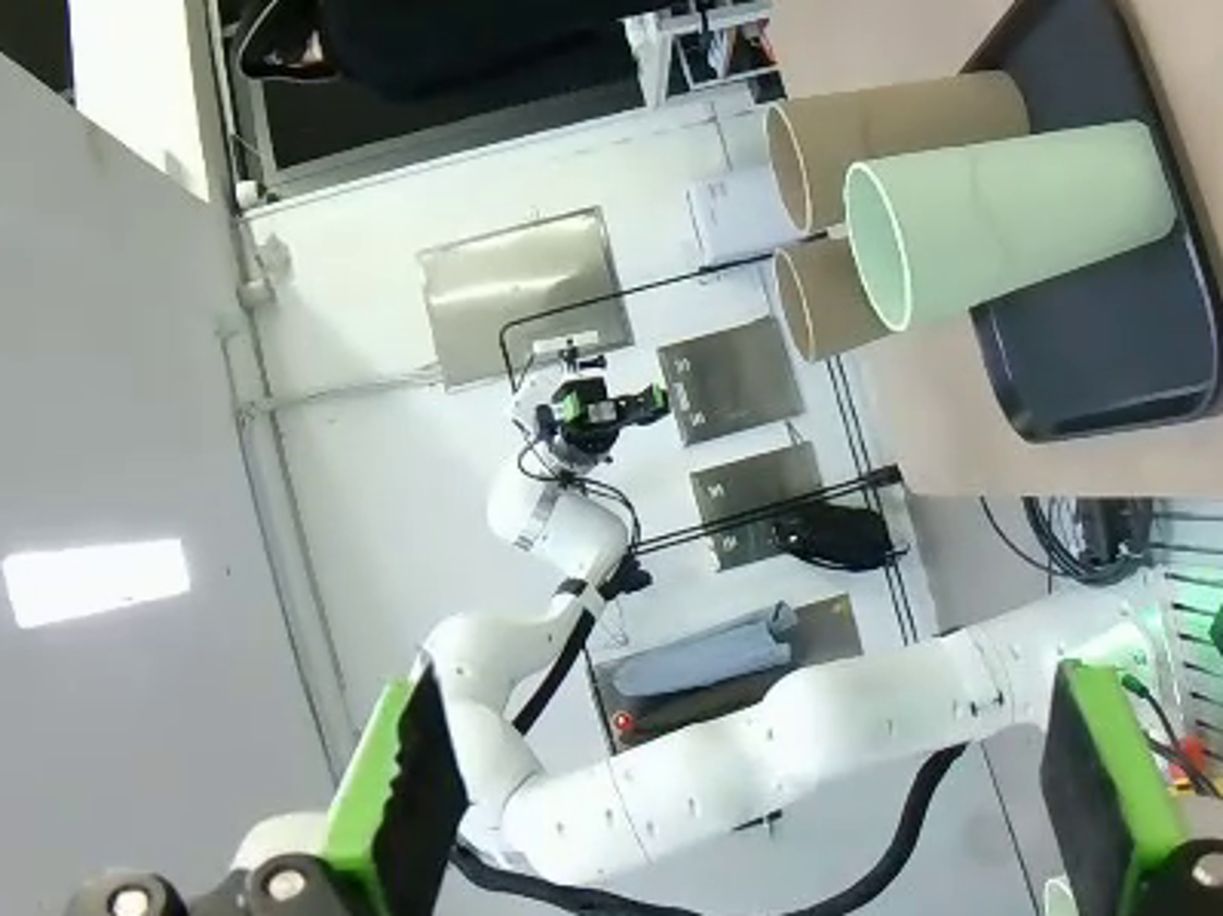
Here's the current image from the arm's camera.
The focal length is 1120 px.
Does the mint cup located at (960, 225) span more than 0.11 m in width? Write 1 for yes and 0 for no.
Answer:
0
In camera-relative terms, what left/right, up/down and forward/back movement carries the mint cup located at (960, 225) to the position of the tan cup located at (826, 133)?
Answer:
0.050 m to the left; 0.075 m up; 0.143 m forward
